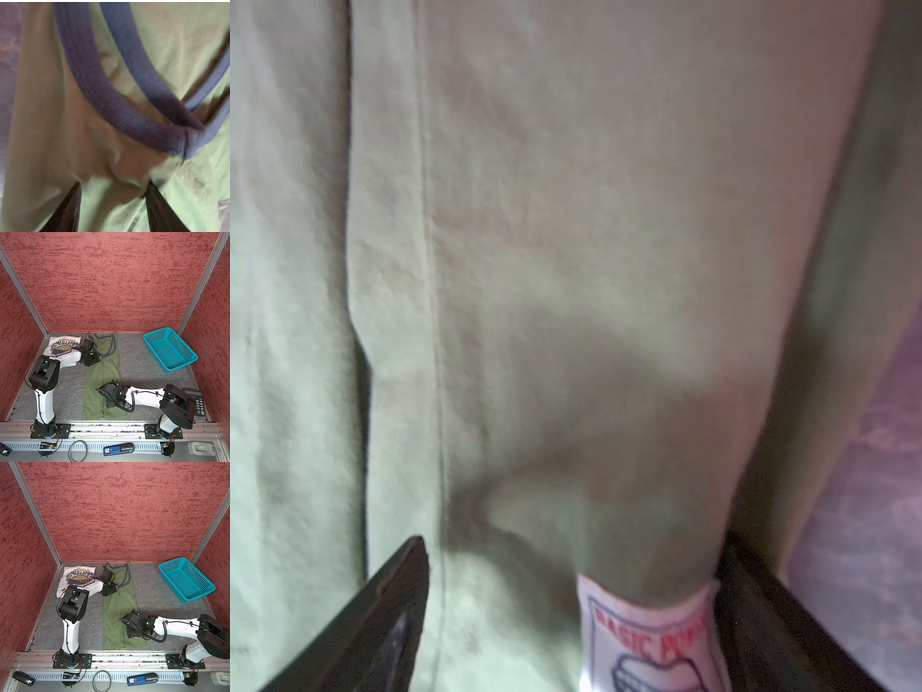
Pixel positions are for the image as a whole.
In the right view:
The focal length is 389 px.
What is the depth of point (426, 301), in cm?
9.1
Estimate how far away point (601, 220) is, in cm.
8.2
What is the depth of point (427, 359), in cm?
9.5
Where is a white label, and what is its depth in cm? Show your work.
Position in the image: (653, 635)
Opposite edges: (582, 633), (716, 633)
Size in the image = 716 − 582 = 134 px
Actual size ≈ 3.0 cm
Distance = focal length × actual size / size in the image = 389 × 3.0 / 134 = 8.7 cm
